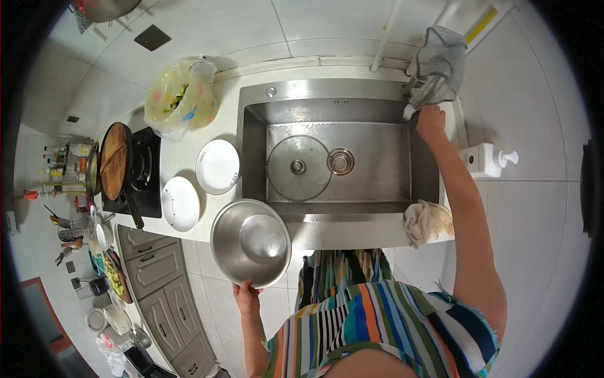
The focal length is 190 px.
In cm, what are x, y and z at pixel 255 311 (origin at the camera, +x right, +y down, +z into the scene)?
(-11.7, 31.2, 41.3)

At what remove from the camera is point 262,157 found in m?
0.790

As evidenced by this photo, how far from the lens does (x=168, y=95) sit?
0.491 meters

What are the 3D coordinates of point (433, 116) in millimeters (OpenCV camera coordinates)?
(341, -185, 386)

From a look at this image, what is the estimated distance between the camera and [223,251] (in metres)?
0.533

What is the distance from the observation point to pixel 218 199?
61.5cm

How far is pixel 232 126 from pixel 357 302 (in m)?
0.607

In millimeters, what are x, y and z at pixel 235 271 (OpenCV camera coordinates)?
(-188, 237, 496)

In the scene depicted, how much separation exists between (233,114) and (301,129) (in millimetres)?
295

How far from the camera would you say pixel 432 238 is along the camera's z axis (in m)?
0.511

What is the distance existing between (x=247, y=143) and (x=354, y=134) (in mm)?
469

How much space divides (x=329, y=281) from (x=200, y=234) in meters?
0.485

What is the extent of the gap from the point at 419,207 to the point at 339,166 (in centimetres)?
39.5

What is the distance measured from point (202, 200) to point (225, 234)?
0.548ft

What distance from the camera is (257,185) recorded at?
771 millimetres

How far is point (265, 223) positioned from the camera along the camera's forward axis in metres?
0.573

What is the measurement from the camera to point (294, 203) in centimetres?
80.1

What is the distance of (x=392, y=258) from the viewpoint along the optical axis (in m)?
1.306
